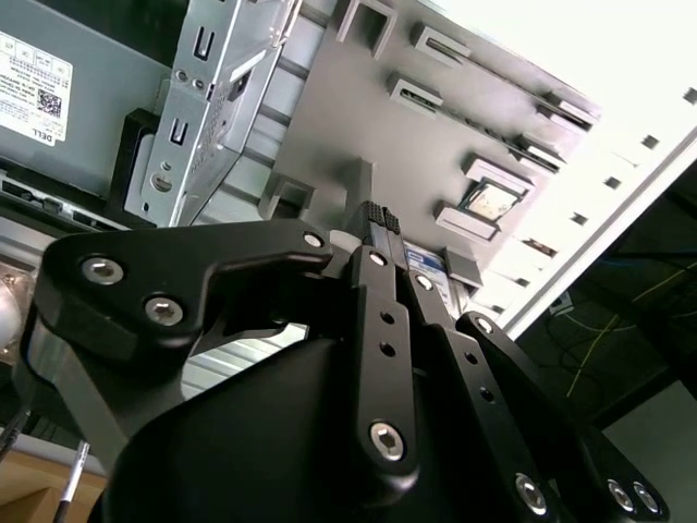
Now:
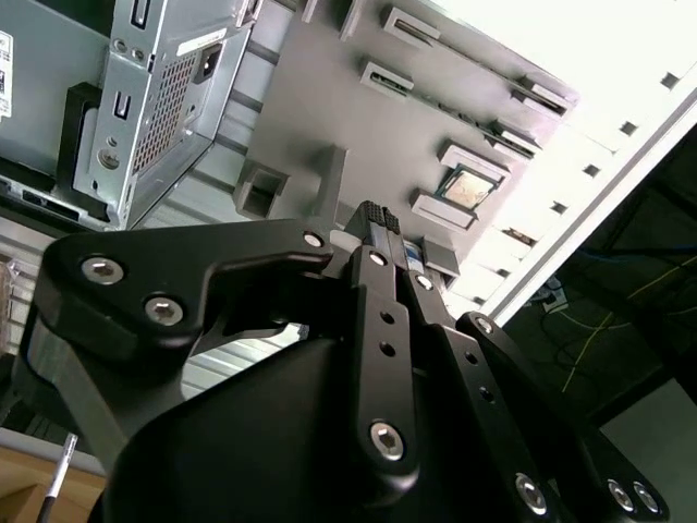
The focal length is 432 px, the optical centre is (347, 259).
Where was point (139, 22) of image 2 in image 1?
[202, 54]
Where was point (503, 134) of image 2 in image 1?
[529, 149]
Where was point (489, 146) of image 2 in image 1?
[514, 160]
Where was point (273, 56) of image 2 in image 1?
[303, 71]
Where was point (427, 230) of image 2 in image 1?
[449, 241]
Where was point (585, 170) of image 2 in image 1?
[606, 182]
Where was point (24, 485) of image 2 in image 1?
[36, 488]
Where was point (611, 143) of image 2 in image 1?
[633, 156]
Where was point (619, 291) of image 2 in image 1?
[624, 294]
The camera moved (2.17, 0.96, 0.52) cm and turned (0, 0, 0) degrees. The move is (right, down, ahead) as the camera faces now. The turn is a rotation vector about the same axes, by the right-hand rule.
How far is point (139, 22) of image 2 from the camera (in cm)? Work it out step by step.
Same point in image 1: (202, 54)
Lens distortion: small
With the camera's turn undone = (202, 54) rotated by (0, 0, 0) degrees = (202, 54)
Shift in x = 202 - 139 = 63 px
Pixels from centre = 202 - 347 = -145 px
Depth = (focal length * move right - pixels from centre * move ahead) / shift = (432 * 2.17 - (-145) * 0.52) / 63 = (937.44 - (-75.4)) / 63 = 1012.84 / 63 = 16.1 cm
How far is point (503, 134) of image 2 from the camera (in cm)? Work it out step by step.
Same point in image 1: (529, 149)
Lens distortion: small
With the camera's turn undone = (529, 149) rotated by (0, 0, 0) degrees = (529, 149)
Shift in x = 529 - 503 = 26 px
Pixels from centre = 529 - 347 = 182 px
Depth = (focal length * move right - pixels from centre * move ahead) / shift = (432 * 2.17 - 182 * 0.52) / 26 = (937.44 - 94.64) / 26 = 842.8 / 26 = 32.4 cm
